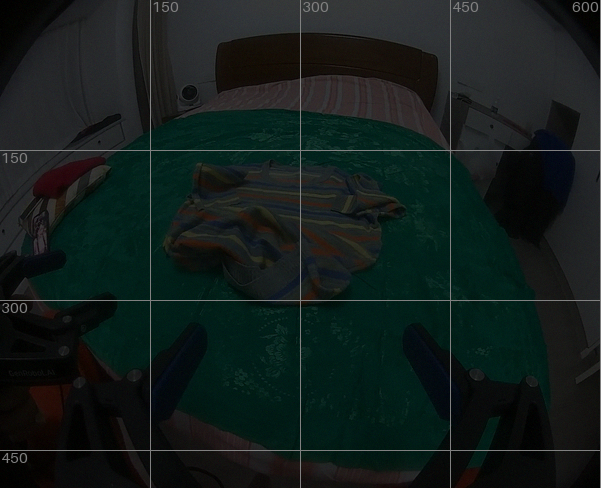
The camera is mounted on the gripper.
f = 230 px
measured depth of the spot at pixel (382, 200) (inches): 17.0
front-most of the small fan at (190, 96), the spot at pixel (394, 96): spot at pixel (394, 96)
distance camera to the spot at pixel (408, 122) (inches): 43.1
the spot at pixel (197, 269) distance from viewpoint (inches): 12.9
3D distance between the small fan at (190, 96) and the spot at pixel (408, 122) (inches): 83.4
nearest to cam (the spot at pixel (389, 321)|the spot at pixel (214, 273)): spot at pixel (389, 321)
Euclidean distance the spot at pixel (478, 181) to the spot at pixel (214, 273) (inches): 74.4
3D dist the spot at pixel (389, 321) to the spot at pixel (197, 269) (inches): 11.1
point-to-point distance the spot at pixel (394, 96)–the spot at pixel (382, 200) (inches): 51.8
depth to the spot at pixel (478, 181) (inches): 51.1
